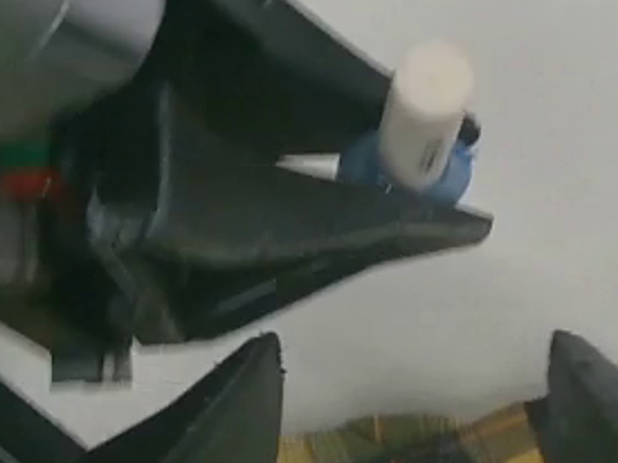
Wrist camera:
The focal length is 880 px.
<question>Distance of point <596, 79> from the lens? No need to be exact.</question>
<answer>The depth is 47 centimetres.</answer>
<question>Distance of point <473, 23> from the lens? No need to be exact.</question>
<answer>The depth is 50 centimetres.</answer>
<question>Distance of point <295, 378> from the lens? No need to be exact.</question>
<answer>The depth is 48 centimetres.</answer>
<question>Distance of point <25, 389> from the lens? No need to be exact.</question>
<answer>The depth is 53 centimetres.</answer>
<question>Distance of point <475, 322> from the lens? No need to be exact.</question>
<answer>The depth is 46 centimetres.</answer>
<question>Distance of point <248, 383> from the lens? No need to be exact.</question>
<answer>The depth is 12 centimetres.</answer>
